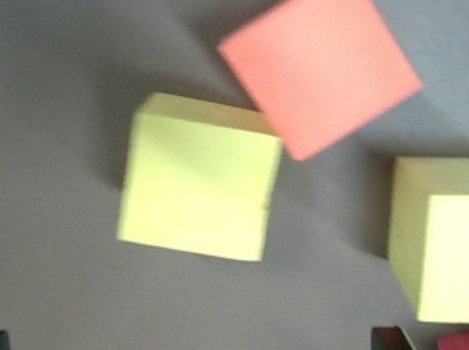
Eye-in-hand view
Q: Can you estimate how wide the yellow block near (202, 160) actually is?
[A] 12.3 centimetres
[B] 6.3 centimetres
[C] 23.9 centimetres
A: B
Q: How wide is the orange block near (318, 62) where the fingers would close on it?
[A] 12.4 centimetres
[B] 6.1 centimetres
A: B
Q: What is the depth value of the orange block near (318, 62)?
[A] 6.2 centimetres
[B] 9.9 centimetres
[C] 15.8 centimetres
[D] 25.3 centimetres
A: D
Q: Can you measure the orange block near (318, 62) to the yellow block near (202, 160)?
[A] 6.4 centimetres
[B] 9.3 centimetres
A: A
